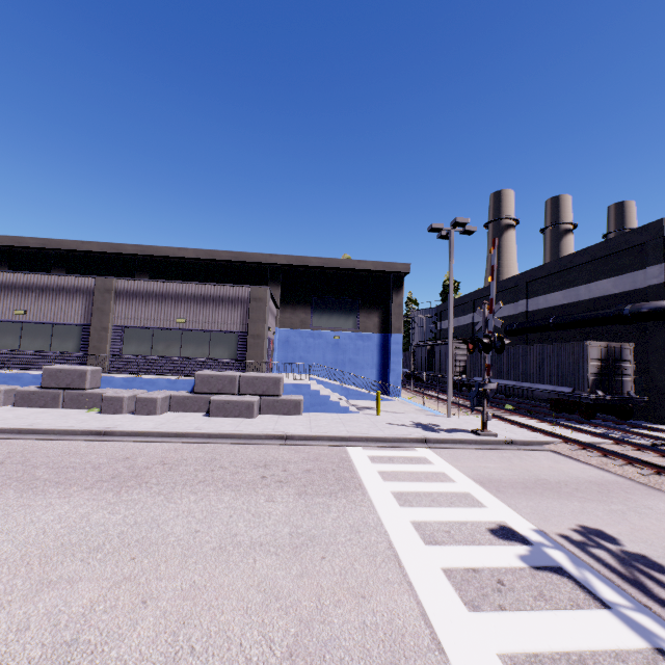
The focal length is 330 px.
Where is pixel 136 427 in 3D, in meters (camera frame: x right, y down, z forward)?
(-6.84, 3.32, 11.62)

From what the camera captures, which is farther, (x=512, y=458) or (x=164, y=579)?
(x=512, y=458)

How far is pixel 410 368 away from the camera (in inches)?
1721

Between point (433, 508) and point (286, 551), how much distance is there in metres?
3.27

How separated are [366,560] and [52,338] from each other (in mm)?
19817

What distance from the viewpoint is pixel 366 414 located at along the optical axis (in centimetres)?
1670

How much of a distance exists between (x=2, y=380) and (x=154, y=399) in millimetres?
7866

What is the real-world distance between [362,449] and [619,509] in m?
6.50

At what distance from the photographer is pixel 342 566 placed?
4754 mm

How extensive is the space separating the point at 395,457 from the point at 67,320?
17893mm

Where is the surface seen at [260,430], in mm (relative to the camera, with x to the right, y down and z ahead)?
(-2601, 3537, 11977)

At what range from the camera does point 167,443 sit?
424 inches

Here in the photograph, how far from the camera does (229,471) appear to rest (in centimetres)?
845

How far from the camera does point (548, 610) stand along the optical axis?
407cm

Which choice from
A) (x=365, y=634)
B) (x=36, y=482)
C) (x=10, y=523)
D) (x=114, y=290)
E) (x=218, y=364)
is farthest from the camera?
(x=114, y=290)

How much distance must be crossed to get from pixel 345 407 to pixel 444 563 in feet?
38.5

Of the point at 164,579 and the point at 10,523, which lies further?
the point at 10,523

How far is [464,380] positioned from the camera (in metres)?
28.9

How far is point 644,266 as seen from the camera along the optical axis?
18.8 metres

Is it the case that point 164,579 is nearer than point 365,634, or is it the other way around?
point 365,634

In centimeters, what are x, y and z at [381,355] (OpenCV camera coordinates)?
(402, 191, 2711)

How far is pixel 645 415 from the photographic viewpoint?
60.1 ft

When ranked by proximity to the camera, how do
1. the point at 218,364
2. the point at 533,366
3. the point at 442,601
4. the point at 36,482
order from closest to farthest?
the point at 442,601 → the point at 36,482 → the point at 218,364 → the point at 533,366
